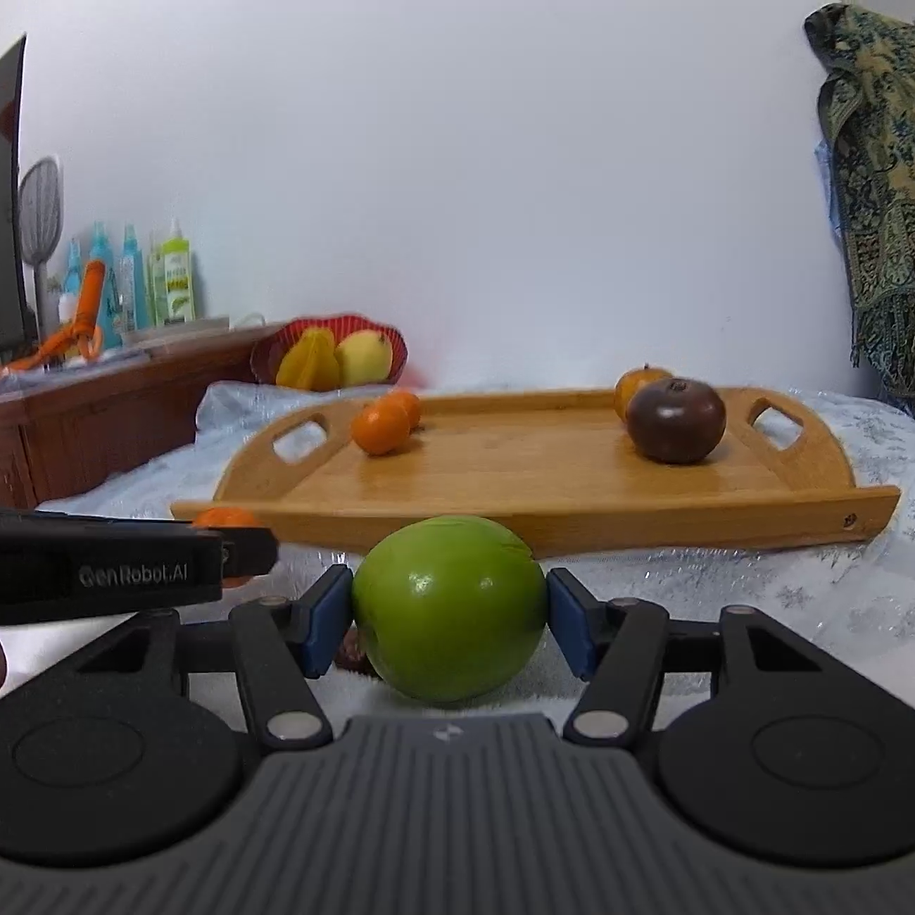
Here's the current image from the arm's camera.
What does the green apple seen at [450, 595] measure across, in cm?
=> Maybe 4.7 cm.
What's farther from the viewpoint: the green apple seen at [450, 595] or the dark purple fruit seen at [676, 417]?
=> The dark purple fruit is the more distant one.
